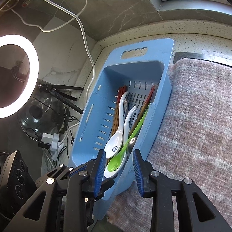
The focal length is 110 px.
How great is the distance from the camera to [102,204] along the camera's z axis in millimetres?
150

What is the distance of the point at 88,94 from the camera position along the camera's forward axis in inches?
17.09

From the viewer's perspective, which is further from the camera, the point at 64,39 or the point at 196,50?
the point at 64,39

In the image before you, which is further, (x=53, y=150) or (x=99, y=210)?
(x=53, y=150)

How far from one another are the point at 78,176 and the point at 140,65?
0.664 ft

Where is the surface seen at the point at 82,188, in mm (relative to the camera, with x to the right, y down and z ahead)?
(-23, 49, 61)

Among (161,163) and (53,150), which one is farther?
(53,150)

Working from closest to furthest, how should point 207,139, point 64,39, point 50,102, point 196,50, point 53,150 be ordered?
1. point 207,139
2. point 196,50
3. point 64,39
4. point 53,150
5. point 50,102

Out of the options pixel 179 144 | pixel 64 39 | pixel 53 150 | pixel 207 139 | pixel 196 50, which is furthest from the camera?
pixel 53 150

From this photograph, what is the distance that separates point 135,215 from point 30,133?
605mm

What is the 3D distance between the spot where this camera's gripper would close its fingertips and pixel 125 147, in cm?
10.0

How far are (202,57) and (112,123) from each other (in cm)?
29.6

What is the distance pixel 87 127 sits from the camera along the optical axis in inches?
10.96

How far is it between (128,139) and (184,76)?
0.168m

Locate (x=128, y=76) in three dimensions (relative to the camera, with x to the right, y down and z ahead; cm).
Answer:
(3.2, -10.0, 26.6)

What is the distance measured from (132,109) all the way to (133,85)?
7.6 centimetres

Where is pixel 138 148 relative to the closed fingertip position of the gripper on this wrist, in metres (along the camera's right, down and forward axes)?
(0.025, -0.003, 0.013)

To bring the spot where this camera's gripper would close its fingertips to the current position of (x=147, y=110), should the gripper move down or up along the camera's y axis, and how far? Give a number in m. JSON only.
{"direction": "up", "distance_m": 0.059}

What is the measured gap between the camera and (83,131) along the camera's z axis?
27.4cm

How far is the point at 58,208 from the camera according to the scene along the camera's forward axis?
4.9cm

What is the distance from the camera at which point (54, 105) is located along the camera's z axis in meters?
0.549

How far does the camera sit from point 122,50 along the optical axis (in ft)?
0.779

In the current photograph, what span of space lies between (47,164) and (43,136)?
28.3cm

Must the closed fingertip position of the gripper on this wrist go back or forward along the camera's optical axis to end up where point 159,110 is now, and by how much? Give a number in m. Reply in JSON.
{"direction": "forward", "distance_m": 0.040}

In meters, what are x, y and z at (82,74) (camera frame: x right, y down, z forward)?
(-0.157, -0.194, 0.467)

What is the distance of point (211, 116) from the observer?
0.121 metres

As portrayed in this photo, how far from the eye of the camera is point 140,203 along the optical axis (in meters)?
0.152
